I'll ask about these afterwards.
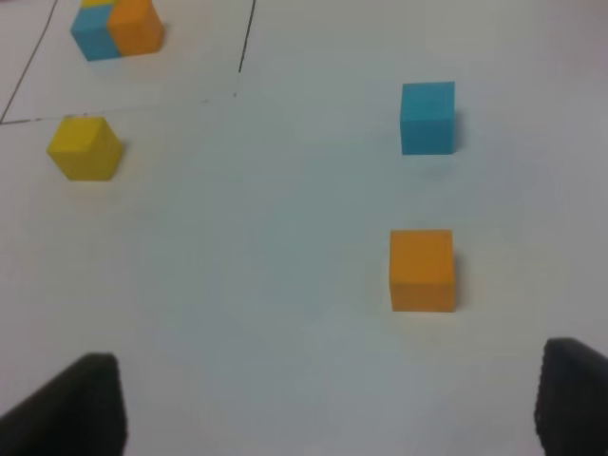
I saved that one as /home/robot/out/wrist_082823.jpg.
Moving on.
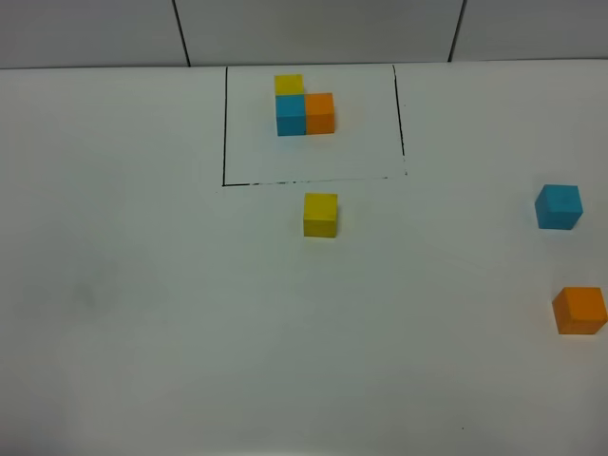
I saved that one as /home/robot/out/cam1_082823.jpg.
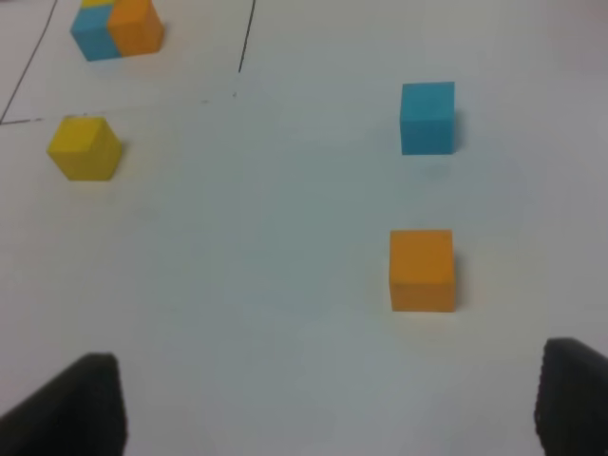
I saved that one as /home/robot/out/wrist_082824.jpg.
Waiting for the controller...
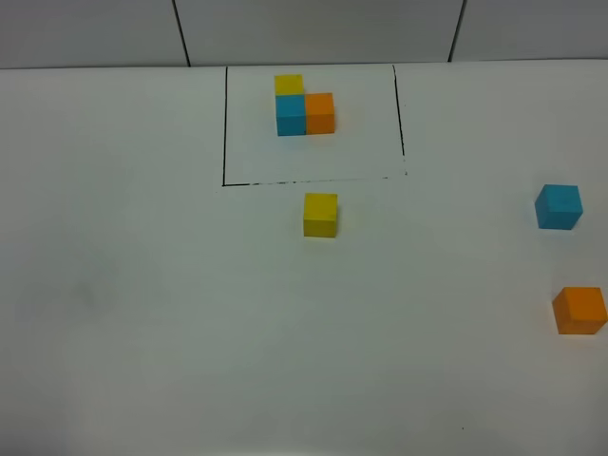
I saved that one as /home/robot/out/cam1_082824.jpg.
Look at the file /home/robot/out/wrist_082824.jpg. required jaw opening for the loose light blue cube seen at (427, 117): 4.0 centimeters.
